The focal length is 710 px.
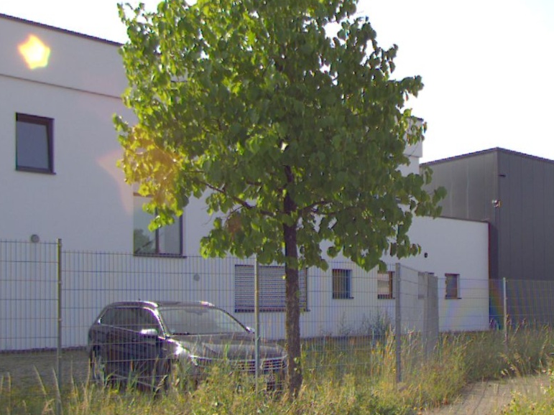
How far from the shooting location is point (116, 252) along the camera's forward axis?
863 inches

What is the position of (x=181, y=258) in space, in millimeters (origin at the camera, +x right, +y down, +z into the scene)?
(-3110, 1610, 23266)

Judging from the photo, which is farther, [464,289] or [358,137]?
[464,289]

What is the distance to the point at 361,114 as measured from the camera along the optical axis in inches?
216

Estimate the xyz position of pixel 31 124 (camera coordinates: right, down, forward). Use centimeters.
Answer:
(-807, -256, 2435)

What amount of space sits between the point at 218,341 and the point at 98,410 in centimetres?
170

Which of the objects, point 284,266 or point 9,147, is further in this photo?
point 9,147

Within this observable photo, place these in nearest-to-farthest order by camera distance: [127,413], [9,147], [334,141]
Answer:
[334,141] < [127,413] < [9,147]

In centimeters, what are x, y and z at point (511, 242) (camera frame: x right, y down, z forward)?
(1137, 160, 3378)

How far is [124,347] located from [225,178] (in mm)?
4026

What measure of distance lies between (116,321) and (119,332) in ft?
0.47

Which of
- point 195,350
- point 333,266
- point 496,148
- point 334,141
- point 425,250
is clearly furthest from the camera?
point 496,148

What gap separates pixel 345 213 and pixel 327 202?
24cm

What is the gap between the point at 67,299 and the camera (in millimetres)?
20830

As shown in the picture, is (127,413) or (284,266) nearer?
(284,266)

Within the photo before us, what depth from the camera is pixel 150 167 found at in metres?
5.00

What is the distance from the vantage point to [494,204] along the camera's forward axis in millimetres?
33299

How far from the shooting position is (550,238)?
35.9 m

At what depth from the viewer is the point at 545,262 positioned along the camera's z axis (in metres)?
35.6

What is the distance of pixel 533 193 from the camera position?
3527cm

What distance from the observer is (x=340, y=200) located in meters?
5.94

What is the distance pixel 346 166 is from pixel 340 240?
0.53 m

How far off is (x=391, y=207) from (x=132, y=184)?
1970 mm
